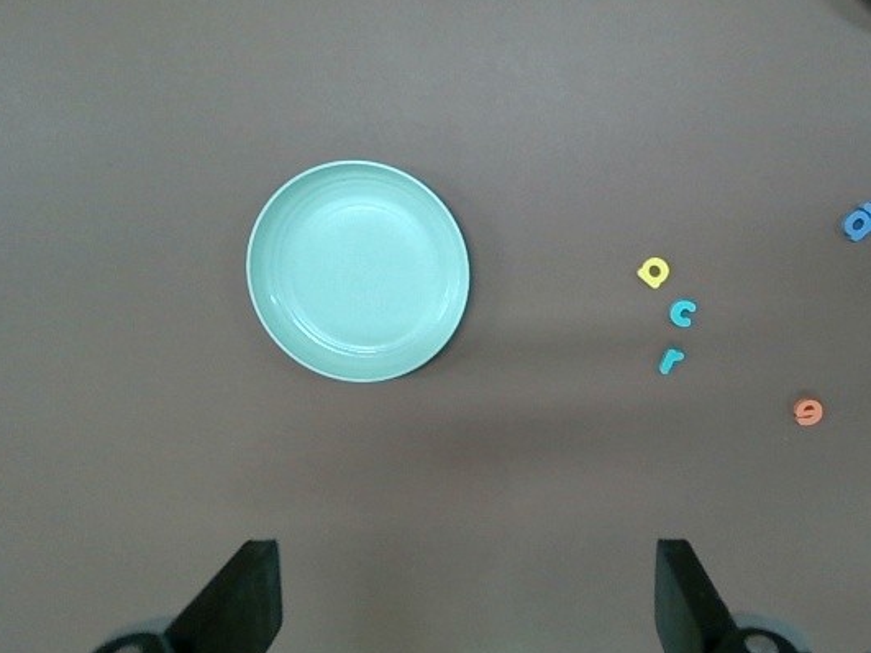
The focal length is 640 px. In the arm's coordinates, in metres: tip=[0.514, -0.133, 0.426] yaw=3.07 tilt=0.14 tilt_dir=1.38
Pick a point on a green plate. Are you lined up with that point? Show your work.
Green plate: pixel (358, 260)
Going straight down, the gripper lands at: (506, 275)
Error right in the picture ~ -0.135 m
Error up in the picture ~ 0.018 m
Picture right, in the arm's axes = (cos(yaw), sin(yaw)) = (cos(3.07), sin(3.07)) = (-0.997, 0.072)
Picture up, in the arm's axes = (-sin(yaw), cos(yaw)) = (-0.072, -0.997)
Move = error right * picture right + error up * picture up = -0.135 * (-0.997, 0.072) + 0.018 * (-0.072, -0.997) = (0.133, -0.028) m
Target = tip + move = (0.514, -0.133) + (0.133, -0.028) = (0.647, -0.161) m
Distance to move = sqrt(0.133**2 + (-0.028)**2) = 0.136 m
Lined up (within 0.02 m)? 0.136 >= 0.02, so no
